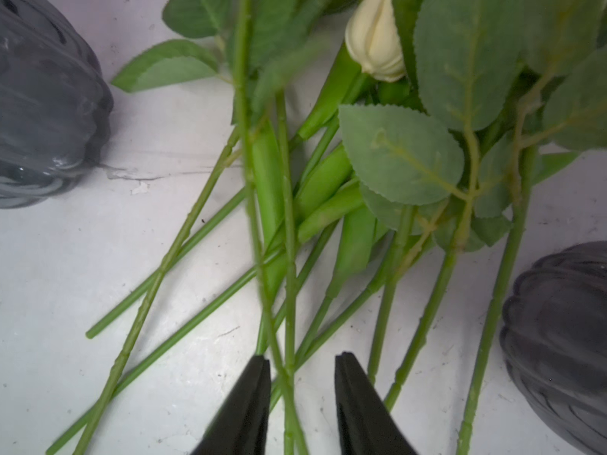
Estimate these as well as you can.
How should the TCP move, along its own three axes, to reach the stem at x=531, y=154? 97 millimetres to the right, then 64 millimetres up, then 47 millimetres forward
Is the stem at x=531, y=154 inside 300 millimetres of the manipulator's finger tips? yep
